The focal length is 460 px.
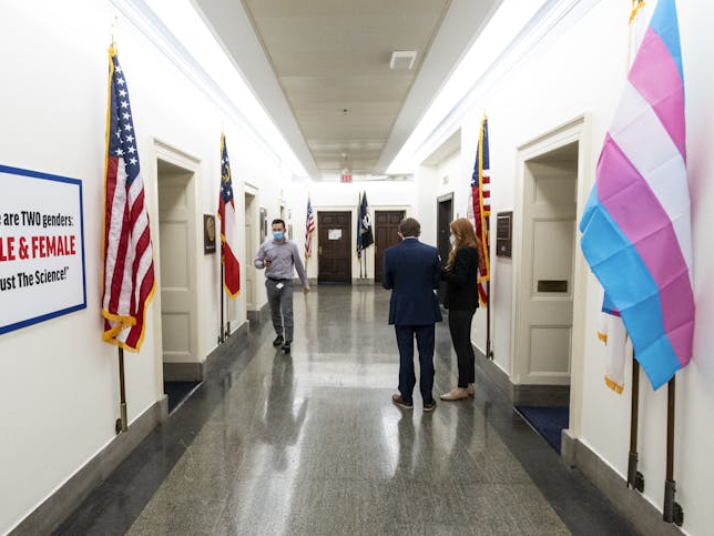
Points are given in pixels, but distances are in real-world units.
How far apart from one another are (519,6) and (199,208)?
3.31m

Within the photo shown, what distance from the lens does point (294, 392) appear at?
14.1 ft

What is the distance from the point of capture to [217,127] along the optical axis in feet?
17.3

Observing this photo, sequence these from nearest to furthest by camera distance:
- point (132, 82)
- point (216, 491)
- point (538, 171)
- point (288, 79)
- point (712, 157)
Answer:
point (712, 157) → point (216, 491) → point (132, 82) → point (538, 171) → point (288, 79)

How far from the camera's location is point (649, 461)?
7.36 ft

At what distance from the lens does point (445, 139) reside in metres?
6.85

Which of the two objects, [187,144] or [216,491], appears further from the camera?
[187,144]

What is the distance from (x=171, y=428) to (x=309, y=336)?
10.4ft

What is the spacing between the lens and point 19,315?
2.04m

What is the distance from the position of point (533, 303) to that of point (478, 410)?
103 cm

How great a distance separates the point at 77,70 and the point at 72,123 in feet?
1.01

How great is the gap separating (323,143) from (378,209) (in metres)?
4.87

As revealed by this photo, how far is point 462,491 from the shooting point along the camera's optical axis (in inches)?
106

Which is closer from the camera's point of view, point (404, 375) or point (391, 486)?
point (391, 486)

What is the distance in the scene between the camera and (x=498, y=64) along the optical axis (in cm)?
437

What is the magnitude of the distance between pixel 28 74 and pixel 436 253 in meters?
2.89

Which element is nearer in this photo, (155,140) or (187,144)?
(155,140)

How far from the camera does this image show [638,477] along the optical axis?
229cm

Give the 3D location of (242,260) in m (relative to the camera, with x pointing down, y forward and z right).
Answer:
(-0.11, 6.31, -1.59)

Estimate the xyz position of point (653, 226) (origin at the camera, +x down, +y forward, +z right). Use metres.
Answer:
(-0.17, 1.90, 1.20)

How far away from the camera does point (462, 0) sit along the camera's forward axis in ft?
10.1

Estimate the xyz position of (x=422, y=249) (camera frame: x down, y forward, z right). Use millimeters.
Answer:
(-156, 3825, 543)

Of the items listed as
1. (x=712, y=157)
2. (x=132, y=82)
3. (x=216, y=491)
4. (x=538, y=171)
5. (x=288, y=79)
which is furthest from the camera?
(x=288, y=79)
